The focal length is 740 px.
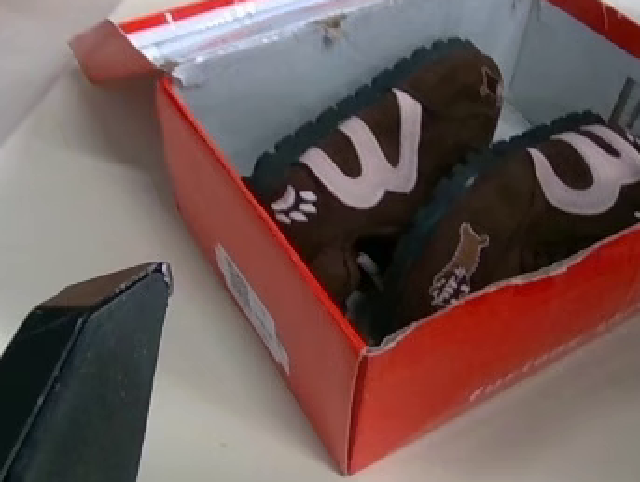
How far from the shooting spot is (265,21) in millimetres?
298

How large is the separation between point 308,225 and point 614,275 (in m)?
0.103

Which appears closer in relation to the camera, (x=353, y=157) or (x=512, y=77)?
(x=353, y=157)

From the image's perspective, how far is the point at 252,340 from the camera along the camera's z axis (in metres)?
0.277

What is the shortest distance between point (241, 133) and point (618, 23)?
0.527 ft

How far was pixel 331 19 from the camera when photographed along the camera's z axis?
27.8 centimetres

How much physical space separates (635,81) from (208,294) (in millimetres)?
194

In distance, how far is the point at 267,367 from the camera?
0.271 meters

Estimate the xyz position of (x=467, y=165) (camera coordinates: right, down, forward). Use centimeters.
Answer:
(4.9, -2.5, 24.2)

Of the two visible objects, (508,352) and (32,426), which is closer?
(32,426)

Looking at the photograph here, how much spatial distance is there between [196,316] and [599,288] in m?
0.146

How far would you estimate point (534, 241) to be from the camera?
24.1 cm

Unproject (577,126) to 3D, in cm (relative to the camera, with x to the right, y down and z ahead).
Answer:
(9.7, -4.4, 27.5)

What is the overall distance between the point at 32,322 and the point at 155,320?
0.023 meters

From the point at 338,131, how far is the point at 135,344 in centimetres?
17.6

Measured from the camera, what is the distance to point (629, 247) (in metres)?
0.230

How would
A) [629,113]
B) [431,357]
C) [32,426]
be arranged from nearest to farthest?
[32,426]
[431,357]
[629,113]

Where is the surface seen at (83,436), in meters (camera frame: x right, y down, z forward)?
(-0.023, 0.019, 0.073)

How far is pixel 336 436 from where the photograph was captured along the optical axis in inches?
8.99

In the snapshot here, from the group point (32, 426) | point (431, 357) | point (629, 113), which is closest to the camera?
point (32, 426)

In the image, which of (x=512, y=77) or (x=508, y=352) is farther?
(x=512, y=77)

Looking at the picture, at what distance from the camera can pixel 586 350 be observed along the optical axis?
11.09 inches

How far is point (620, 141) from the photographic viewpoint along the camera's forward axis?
276 millimetres
